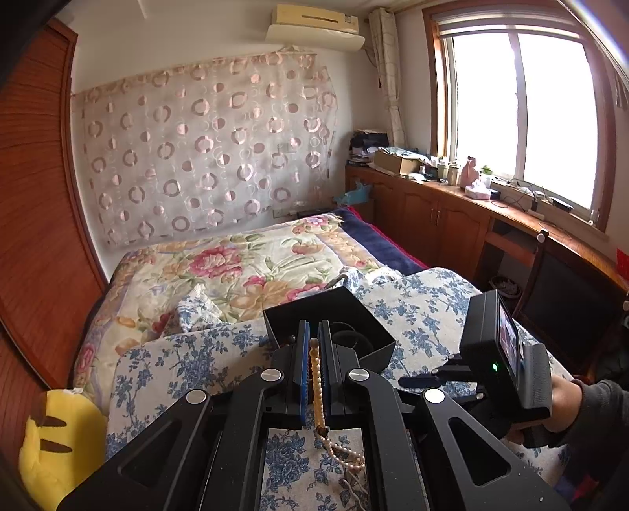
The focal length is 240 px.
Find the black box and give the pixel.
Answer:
(377,346)

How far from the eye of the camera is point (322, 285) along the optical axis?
92.6cm

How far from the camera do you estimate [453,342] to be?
0.32 metres

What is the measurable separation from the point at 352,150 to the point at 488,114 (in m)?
1.35

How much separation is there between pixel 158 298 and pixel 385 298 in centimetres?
89.7

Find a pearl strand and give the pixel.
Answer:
(317, 387)

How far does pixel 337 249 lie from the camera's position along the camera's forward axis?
3.910 feet

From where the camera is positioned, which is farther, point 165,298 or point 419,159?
point 419,159

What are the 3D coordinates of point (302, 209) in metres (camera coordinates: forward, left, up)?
(2.230, 0.110, 0.545)

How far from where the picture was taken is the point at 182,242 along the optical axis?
1294 millimetres

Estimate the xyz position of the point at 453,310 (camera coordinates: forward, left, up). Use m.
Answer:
(0.380, -0.250, -0.077)

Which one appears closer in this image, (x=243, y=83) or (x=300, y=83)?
(x=243, y=83)

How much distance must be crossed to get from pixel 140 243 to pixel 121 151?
2.746 ft

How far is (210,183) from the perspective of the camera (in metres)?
1.80

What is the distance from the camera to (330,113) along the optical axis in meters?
1.89

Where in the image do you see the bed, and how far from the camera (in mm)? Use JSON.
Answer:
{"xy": [425, 315], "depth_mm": 376}

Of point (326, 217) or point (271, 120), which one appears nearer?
point (326, 217)

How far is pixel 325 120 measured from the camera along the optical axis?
1904 mm

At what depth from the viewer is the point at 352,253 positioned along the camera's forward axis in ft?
3.81

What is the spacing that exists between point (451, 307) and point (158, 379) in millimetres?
500
